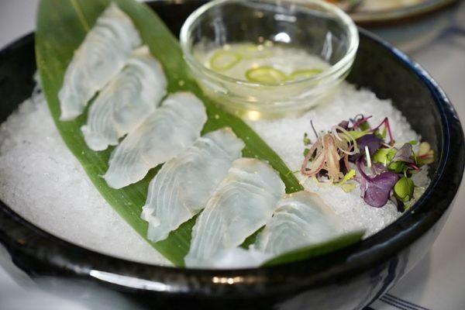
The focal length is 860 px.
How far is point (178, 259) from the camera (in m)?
0.380
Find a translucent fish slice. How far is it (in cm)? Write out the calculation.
Location: (97, 60)
Edges: (61, 119), (126, 15)
Size in pixels = √((126 − 61)² + (119 − 15)²) = 123 px
Physical size ≈ 7.0 cm
Distance from the camera = focal length × physical size ÷ size in pixels = 860 × 7.0 ÷ 123 = 48.9 cm
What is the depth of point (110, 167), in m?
0.428
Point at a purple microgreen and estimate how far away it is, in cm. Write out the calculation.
Location: (377, 186)
Edges: (359, 160), (387, 201)
Size in pixels = √((387 − 359)² + (201 − 160)²) = 50 px
Physical size ≈ 2.4 cm
Distance from the camera = focal length × physical size ÷ size in pixels = 860 × 2.4 ÷ 50 = 41.3 cm
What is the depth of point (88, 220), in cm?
40.8
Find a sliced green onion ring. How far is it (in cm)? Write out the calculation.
Location: (265, 74)
Edges: (246, 74), (285, 76)
Size in pixels = √((285 − 246)² + (76 − 74)²) = 39 px
Physical size ≈ 2.3 cm
Distance from the camera = focal length × physical size ÷ size in pixels = 860 × 2.3 ÷ 39 = 50.7 cm
